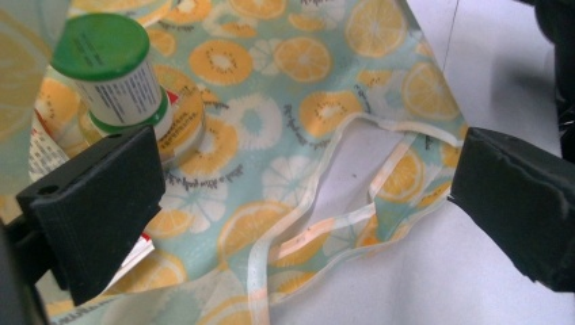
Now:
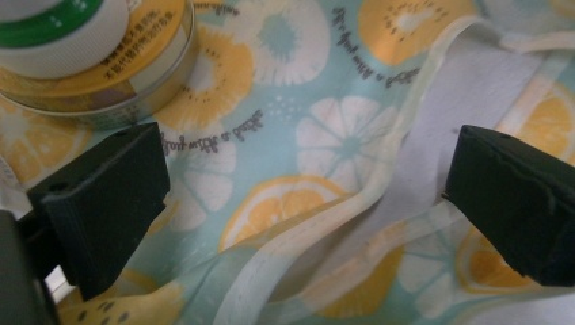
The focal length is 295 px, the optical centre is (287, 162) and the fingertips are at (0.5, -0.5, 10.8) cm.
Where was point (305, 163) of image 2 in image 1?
[267, 194]
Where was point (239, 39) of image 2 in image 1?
[229, 123]
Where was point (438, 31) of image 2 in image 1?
[340, 120]
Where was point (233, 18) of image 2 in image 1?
[226, 110]
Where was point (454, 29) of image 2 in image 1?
[348, 119]
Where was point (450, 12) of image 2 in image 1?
[348, 110]
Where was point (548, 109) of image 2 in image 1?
[405, 162]
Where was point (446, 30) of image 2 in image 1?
[344, 119]
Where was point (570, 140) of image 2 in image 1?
[416, 179]
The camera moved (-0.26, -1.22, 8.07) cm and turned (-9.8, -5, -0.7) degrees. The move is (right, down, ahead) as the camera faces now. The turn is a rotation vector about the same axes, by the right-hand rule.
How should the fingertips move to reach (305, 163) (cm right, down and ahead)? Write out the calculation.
Same point in image 1: (267, 194)
Lens distortion: small, but there's too little parallax to triangulate reliably
Depth by eye: about 10.5 cm
Right of the camera = (x - centre x) * depth / focal length = (305 - 287) * 10.5 / 295 = 0.6 cm
Down from the camera = (y - centre y) * depth / focal length = (163 - 162) * 10.5 / 295 = 0.0 cm
From the fingertips = (right, down, depth) - fingertips = (0.6, 0.0, 10.5) - (0.5, -0.5, 10.8) = (0.1, 0.5, -0.3) cm
Between the fingers? yes
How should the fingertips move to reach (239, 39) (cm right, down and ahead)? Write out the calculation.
Same point in image 1: (229, 123)
Lens distortion: small
Without the rotation = (229, 123) rotated by (9.8, 5, 0.7) degrees = (255, 70)
Parallax in y = 70 - 39 = 31 px
Pixels from centre = 70 - 162 = -92 px
Depth = (focal length * move down - pixels from centre * move ahead) / parallax = (295 * (-1.22) - (-92) * 8.07) / 31 = (-359.9 - (-742.44)) / 31 = 382.54 / 31 = 12.3 cm
Right of the camera = (x - centre x) * depth / focal length = (239 - 287) * 12.3 / 295 = -2.0 cm
Down from the camera = (y - centre y) * depth / focal length = (39 - 162) * 12.3 / 295 = -5.1 cm
From the fingertips = (right, down, depth) - fingertips = (-2.0, -5.1, 12.3) - (0.5, -0.5, 10.8) = (-2.5, -4.6, 1.5) cm
Between the fingers? no
